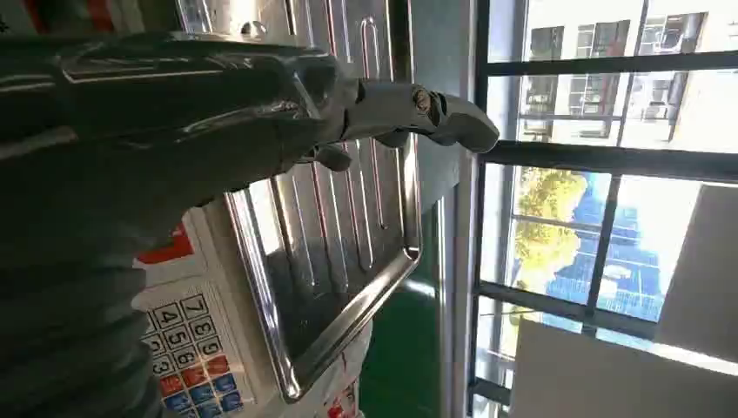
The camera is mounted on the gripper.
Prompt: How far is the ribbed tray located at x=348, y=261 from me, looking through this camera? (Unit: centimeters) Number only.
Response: 36.6

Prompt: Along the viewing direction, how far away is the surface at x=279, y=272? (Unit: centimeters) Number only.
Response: 28.5

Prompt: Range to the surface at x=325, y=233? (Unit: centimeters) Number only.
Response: 32.8

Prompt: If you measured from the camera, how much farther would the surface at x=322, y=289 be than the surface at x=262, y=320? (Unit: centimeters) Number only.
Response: 7.3

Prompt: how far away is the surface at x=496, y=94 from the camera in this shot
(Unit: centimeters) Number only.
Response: 228.4

